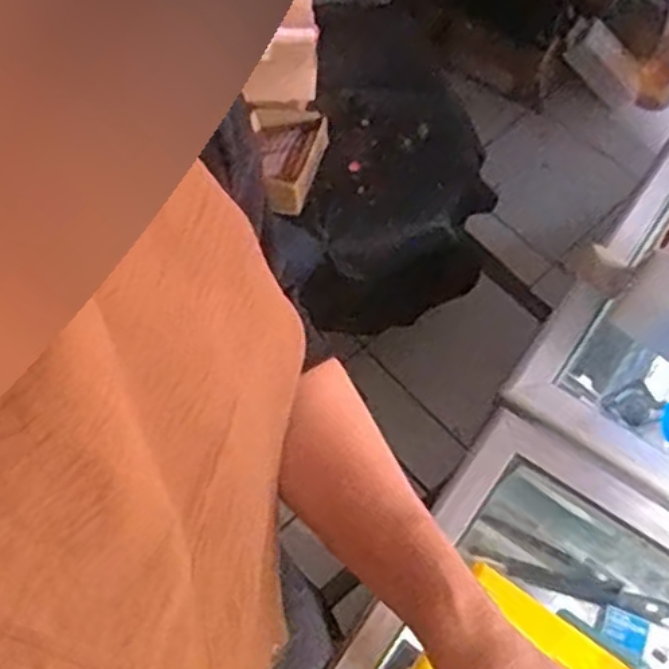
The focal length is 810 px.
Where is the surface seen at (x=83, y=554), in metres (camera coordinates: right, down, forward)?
(-0.071, 0.063, 0.224)

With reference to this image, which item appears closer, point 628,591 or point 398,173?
point 628,591

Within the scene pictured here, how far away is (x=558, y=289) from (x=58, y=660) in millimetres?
1604

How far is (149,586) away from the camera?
0.817 feet

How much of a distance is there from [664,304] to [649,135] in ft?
4.849

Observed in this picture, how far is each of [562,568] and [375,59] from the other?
801 mm

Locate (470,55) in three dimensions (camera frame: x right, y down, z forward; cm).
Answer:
(32.2, -65.9, 199.2)

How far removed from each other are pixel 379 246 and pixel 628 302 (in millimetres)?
642

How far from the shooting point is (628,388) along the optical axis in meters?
0.829

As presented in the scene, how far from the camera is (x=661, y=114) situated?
75.63 inches

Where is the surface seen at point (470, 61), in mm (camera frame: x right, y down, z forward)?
(321, -644, 1985)

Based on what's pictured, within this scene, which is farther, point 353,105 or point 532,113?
point 532,113

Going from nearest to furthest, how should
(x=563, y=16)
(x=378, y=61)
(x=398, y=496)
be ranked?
(x=398, y=496) < (x=378, y=61) < (x=563, y=16)

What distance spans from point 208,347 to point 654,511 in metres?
0.428

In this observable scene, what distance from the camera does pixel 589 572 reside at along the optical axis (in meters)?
0.707

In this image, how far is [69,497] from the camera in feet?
0.685

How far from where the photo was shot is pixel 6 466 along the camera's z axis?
19.4 centimetres

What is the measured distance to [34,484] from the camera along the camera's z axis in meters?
0.201

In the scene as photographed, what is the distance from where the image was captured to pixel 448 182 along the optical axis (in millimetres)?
1230

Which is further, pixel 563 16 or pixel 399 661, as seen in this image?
pixel 563 16

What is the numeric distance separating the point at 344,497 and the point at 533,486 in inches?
16.03

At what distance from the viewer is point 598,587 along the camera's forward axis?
70.0cm

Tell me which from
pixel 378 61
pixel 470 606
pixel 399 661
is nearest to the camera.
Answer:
pixel 470 606
